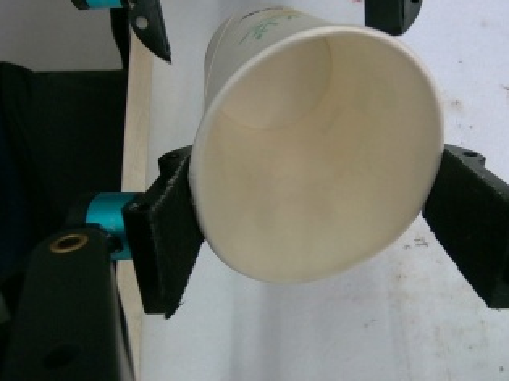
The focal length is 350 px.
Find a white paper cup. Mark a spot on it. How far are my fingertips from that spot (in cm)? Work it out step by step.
Where the fingertips would meet: pixel (316, 207), depth ≈ 11.2 cm
White paper cup: pixel (315, 154), depth ≈ 14.0 cm
Ahead = object depth − fingertip depth = 14.0 − 11.2 = 2.8 cm
Right of the fingertips ≈ 0.2 cm
Down from the fingertips ≈ -2.0 cm
Total distance = √(ahead² + right² + down²) = √(2.8² + 0.2² + (-2.0)²) = 3.4 cm
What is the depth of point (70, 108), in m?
0.316
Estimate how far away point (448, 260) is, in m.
0.215
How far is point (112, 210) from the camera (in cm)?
7.8
